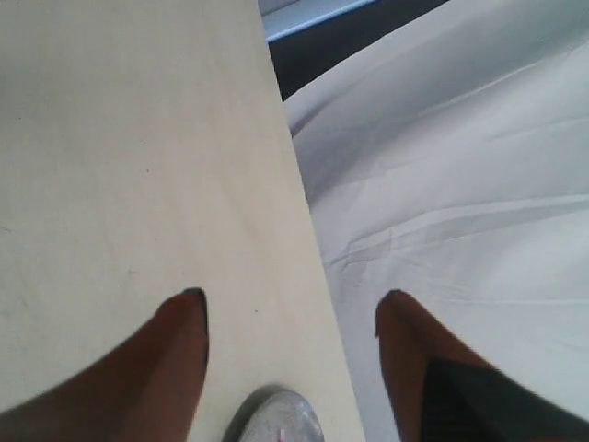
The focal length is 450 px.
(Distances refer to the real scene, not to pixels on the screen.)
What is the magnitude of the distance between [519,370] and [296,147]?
57.2cm

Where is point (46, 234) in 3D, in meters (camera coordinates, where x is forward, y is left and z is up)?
(0.324, 0.175, -0.024)

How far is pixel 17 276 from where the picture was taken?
29.9 centimetres

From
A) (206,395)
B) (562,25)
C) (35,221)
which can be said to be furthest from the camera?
(562,25)

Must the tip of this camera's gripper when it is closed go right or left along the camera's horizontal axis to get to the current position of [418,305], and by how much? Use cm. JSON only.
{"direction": "right", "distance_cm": 2.7}

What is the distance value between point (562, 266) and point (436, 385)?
2.544 ft

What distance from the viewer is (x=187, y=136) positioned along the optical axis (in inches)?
19.27

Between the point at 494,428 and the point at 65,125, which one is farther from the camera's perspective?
the point at 65,125

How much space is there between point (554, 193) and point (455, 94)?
8.79 inches

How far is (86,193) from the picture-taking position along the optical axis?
0.360 m

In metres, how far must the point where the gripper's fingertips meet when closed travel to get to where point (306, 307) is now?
0.566

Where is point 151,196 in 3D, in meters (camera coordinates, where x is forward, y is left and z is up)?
(0.423, 0.132, 0.003)

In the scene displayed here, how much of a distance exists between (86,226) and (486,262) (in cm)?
66.2

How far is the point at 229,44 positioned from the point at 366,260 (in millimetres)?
480

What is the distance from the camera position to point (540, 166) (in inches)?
28.67

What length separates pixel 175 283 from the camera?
0.430 m

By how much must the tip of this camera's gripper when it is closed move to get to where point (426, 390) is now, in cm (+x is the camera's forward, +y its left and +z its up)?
(-3.3, -2.4, -0.4)

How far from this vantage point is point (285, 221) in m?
0.663

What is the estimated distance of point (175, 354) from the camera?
3.53 inches

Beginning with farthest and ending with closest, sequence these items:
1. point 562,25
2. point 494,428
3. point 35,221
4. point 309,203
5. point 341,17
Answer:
1. point 341,17
2. point 309,203
3. point 562,25
4. point 35,221
5. point 494,428

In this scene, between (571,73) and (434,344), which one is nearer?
(434,344)

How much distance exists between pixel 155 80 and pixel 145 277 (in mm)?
199

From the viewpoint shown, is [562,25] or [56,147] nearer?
[56,147]

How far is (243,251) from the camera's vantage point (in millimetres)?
546

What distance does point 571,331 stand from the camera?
0.744 metres

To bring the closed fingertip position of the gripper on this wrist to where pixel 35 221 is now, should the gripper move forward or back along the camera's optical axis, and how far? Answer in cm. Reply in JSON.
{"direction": "forward", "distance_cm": 19.8}

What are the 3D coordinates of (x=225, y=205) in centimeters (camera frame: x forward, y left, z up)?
(52.8, 8.0, -0.6)
